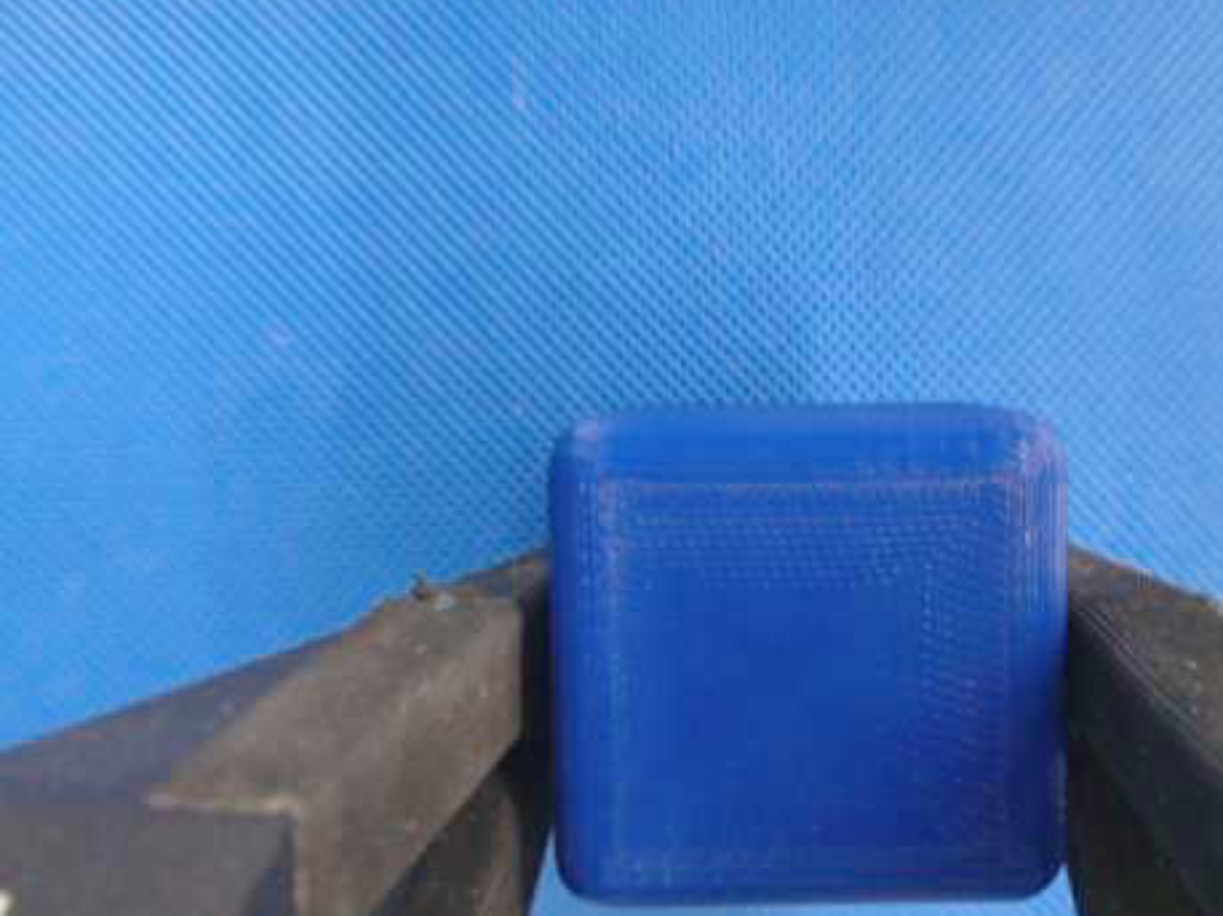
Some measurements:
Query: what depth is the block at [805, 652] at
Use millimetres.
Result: 128 mm
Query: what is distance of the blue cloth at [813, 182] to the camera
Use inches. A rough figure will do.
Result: 7 in
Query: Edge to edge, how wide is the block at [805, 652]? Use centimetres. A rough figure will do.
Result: 4 cm
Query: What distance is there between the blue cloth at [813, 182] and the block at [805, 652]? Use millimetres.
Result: 69 mm
